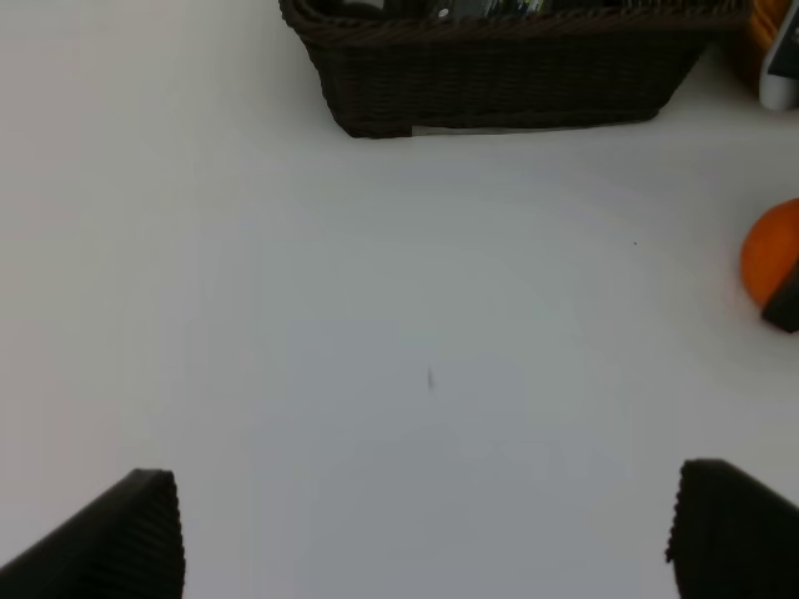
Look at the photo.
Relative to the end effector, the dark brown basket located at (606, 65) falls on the right.
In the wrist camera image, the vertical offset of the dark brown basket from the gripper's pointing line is 24 mm up.
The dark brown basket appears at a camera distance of 501 mm.
